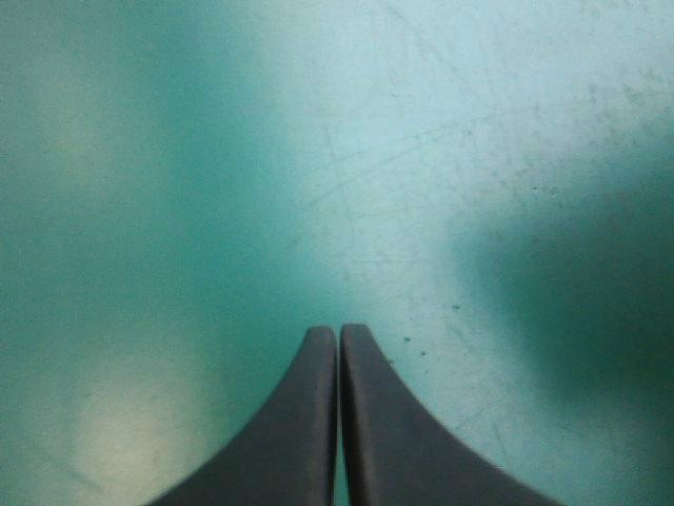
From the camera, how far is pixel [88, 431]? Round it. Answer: Around 25 cm.
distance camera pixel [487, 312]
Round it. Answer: Around 26 cm.
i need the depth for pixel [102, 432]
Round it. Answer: Around 25 cm.
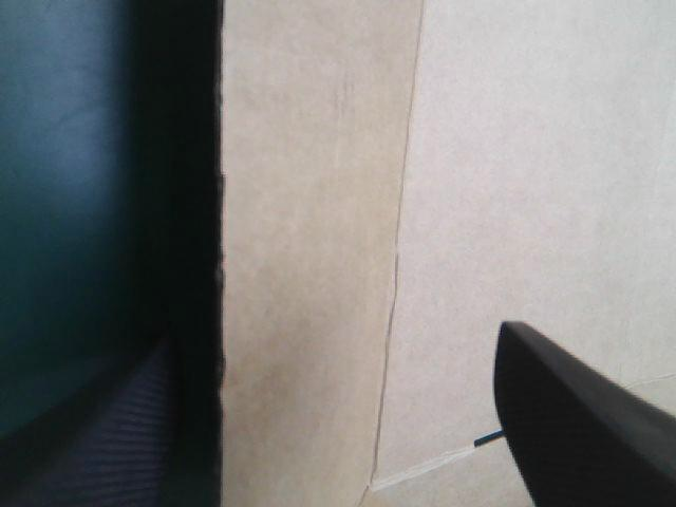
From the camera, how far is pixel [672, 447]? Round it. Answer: Around 7 cm.
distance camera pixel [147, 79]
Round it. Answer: Around 12 cm.
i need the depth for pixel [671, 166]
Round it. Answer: Around 27 cm.
